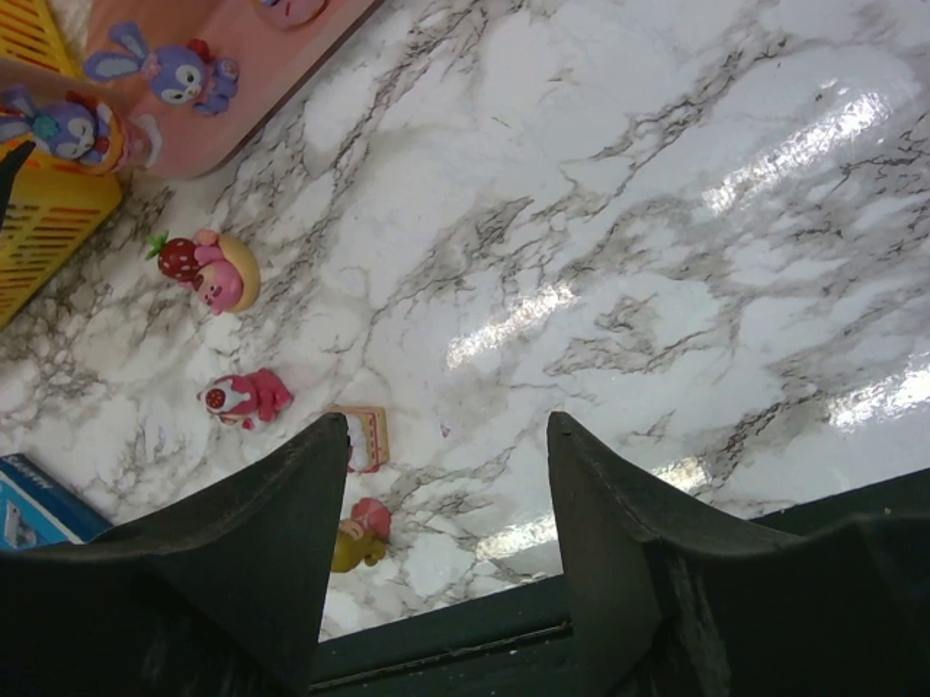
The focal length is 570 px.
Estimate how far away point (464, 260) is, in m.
0.351
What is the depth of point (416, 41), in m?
0.348
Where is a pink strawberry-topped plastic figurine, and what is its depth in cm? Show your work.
Position in the image: (230, 398)
Edge pixels: (219, 419), (275, 375)
Size in the image = √((275 − 219)² + (419 − 375)²) = 71 px
Actual size ≈ 5.2 cm
Distance = focal length × actual size / size in the image = 570 × 5.2 / 71 = 41.7 cm
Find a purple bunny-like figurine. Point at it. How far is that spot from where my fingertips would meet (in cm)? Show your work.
Where the fingertips would meet: at (445, 427), depth ≈ 14.9 cm
Purple bunny-like figurine: at (182, 73), depth ≈ 34.5 cm
Forward = object depth − fingertip depth = 34.5 − 14.9 = 19.6 cm
Right of the fingertips ≈ -16.9 cm
Down from the fingertips ≈ -19.0 cm
Distance = √(forward² + right² + down²) = √(19.6² + (-16.9)² + (-19.0)²) = 32.1 cm
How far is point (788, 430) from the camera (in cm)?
28.1
